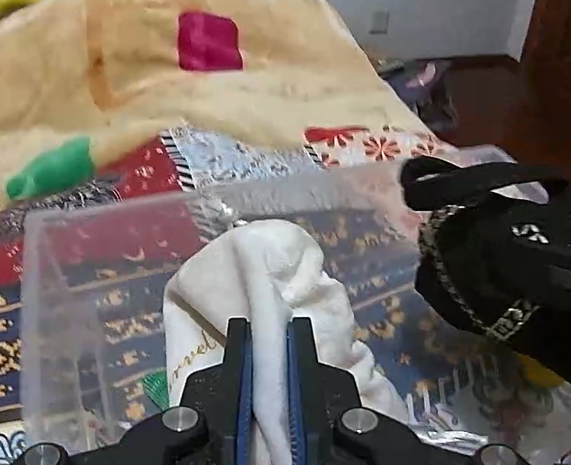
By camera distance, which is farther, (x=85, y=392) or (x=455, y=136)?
(x=455, y=136)

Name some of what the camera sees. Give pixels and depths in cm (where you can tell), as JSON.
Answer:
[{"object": "white cloth pouch", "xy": [265, 274], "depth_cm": 12.3}, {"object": "clear plastic bin", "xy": [97, 303]}]

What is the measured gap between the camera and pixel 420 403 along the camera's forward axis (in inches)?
7.88

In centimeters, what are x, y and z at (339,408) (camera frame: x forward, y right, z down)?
(8.6, 1.1, 3.6)

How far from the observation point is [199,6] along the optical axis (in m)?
0.53

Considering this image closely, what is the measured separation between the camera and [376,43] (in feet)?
5.44

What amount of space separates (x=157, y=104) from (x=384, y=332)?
34.8 centimetres

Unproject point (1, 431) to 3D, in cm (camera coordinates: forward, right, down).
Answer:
(16.4, -13.1, 9.4)

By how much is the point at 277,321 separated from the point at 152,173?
0.25m

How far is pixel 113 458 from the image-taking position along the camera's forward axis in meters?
0.07

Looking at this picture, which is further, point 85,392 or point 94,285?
point 94,285

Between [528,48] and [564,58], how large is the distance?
0.24m

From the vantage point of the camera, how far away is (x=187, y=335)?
0.12m

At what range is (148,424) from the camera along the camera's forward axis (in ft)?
0.25

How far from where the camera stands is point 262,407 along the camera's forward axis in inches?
3.97

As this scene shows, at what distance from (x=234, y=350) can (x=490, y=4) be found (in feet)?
7.16

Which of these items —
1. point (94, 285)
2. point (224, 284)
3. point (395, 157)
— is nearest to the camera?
point (224, 284)

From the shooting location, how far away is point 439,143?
19.36 inches
